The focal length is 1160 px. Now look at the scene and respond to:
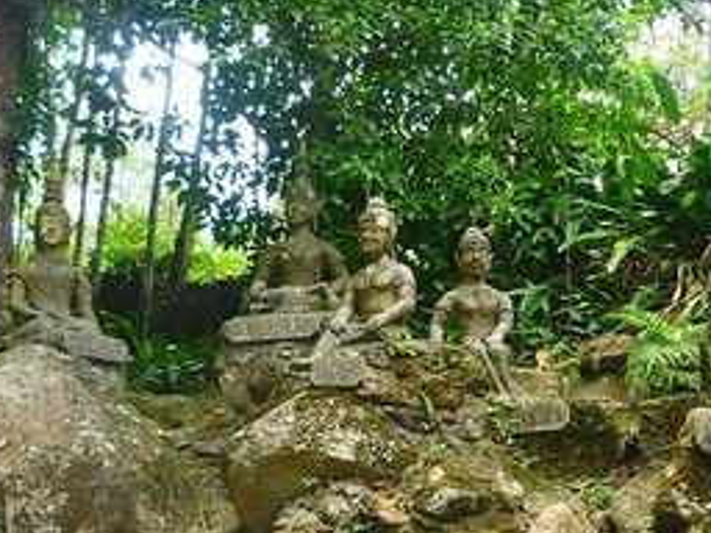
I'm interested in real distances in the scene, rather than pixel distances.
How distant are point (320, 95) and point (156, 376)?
326cm

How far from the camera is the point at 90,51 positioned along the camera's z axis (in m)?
12.9

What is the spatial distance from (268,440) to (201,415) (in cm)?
317

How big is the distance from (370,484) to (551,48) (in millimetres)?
5093

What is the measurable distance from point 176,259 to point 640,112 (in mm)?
5750

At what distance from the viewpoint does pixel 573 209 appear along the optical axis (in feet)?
34.8

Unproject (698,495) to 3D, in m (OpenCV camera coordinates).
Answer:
(1.66, 1.10, 5.42)

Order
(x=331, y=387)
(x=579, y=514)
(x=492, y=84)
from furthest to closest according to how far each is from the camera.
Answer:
(x=492, y=84), (x=331, y=387), (x=579, y=514)

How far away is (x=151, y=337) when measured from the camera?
13.2 meters

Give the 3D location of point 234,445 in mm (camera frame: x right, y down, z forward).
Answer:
(-696, 1047, 6819)

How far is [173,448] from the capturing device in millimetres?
8978

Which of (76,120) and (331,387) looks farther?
(76,120)

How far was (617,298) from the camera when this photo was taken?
10.1 meters

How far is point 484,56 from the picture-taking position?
1015 centimetres

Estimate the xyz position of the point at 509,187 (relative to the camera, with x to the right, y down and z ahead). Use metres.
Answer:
(1.42, -0.72, 10.66)

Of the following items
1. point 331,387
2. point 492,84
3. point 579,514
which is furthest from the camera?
point 492,84

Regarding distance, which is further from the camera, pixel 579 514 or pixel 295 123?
pixel 295 123

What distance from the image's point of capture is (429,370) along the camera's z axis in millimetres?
7167

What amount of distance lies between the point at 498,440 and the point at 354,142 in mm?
4171

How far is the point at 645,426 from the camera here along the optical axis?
6.59m

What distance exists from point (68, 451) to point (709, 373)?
429 centimetres

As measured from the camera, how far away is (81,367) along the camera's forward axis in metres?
8.91

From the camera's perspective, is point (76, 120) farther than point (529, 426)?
Yes
